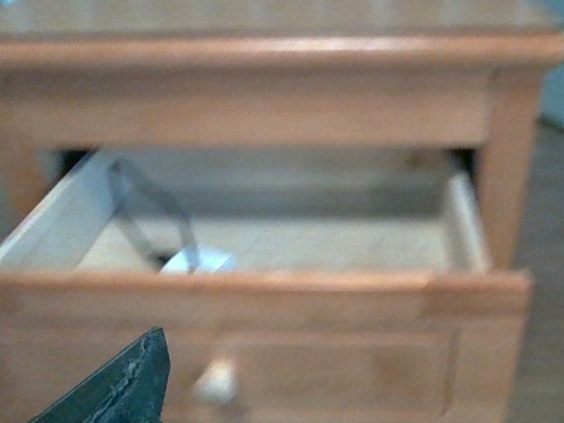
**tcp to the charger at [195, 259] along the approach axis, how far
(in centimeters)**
Approx. 32.3 centimeters.

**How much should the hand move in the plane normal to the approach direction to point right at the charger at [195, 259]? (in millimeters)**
135 millimeters left, 206 millimeters down.

